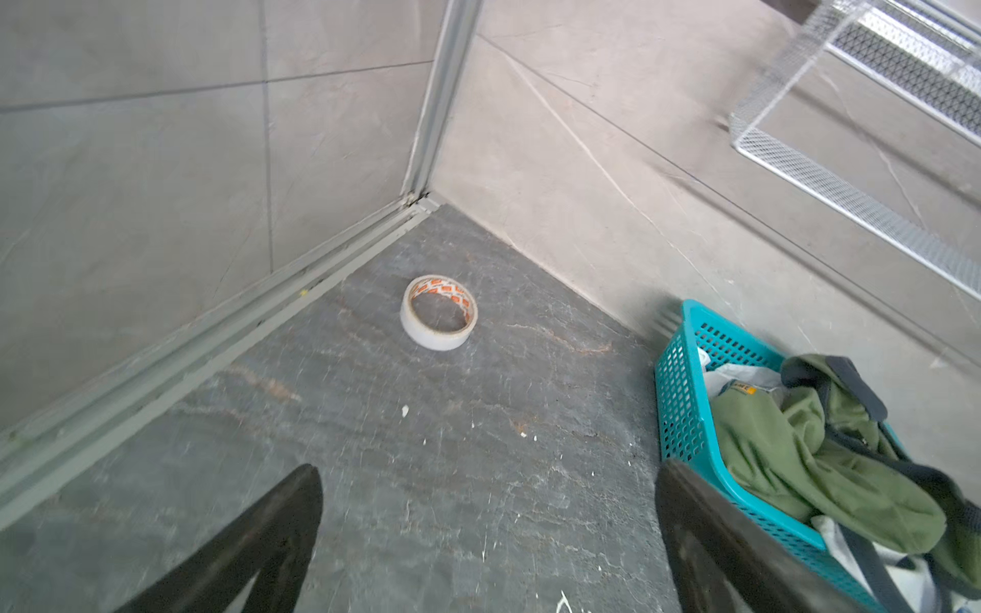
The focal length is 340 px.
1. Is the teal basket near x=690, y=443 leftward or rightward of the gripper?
right
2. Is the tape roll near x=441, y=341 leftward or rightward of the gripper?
left
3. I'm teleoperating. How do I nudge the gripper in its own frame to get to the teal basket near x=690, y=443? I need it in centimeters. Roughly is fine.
22cm to the right, 21cm down, 20cm forward
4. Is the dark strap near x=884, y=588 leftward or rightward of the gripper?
right
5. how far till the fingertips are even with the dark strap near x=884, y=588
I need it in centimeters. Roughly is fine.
approx. 8cm
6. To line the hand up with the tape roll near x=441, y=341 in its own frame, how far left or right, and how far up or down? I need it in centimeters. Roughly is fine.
5cm to the left, 13cm down
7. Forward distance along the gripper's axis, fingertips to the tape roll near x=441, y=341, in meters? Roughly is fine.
approx. 0.27m
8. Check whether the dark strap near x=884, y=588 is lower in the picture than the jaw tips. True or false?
true
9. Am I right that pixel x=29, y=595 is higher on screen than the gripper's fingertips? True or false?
false
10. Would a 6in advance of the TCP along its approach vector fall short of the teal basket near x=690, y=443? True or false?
true
